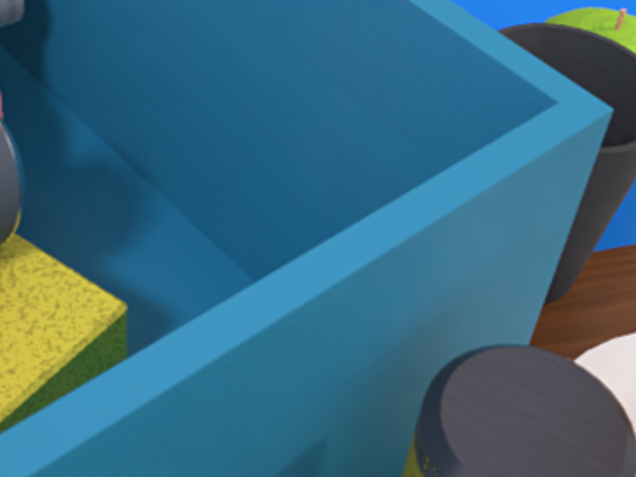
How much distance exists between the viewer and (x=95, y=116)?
0.516 meters

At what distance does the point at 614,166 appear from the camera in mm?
414

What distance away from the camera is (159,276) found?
0.469 metres

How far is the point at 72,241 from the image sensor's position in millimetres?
477

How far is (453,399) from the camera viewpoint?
0.278 metres

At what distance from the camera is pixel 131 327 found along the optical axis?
17.70 inches

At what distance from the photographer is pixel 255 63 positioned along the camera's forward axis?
40.3 cm
